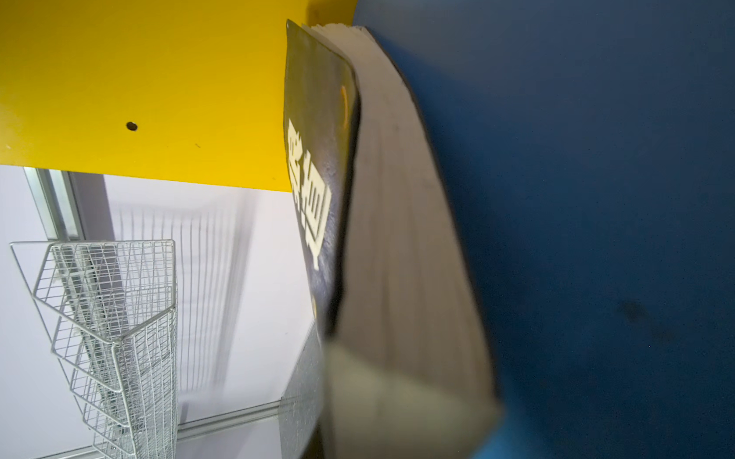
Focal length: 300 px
Q1. Quick check: how far is the spot at pixel <296, 389> from the spot at pixel <178, 56>, in cm? A rough figure will do.
A1. approximately 81 cm

Q2. How far away from the viewer does the spot at pixel <77, 411> sit, in cm? A rough figure will do.
A2. approximately 68 cm

Q3. Between the spot at pixel <29, 99> and the spot at pixel <214, 429>, what's closest to the camera?
A3. the spot at pixel <29, 99>

Q4. With the spot at pixel <178, 56> as zero, what's the depth of the spot at pixel <296, 389>, in cm? A rough figure will do.
A4. approximately 64 cm

Q5. what depth is the spot at pixel <221, 333> at
I need it in cm. A rough figure will do.
A5. approximately 69 cm

